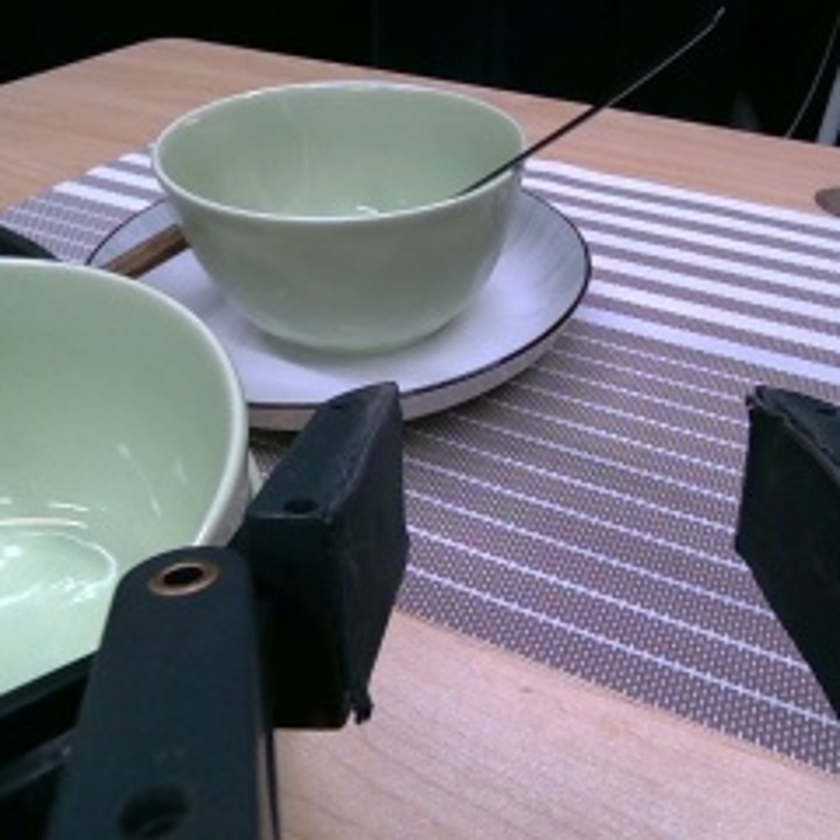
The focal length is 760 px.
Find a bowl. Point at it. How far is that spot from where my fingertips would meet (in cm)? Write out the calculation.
Where the fingertips would meet: at (571, 464), depth ~ 11.2 cm
Bowl: at (341, 232), depth ~ 20.8 cm
Ahead = object depth - fingertip depth = 20.8 - 11.2 = 9.6 cm
Right of the fingertips ~ -5.5 cm
Down from the fingertips ~ -5.8 cm
Straight-line distance = sqrt(ahead**2 + right**2 + down**2) = sqrt(9.6**2 + (-5.5)**2 + (-5.8)**2) = 12.5 cm
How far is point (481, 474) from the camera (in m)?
0.236
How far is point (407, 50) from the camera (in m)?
1.478
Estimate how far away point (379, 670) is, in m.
0.184
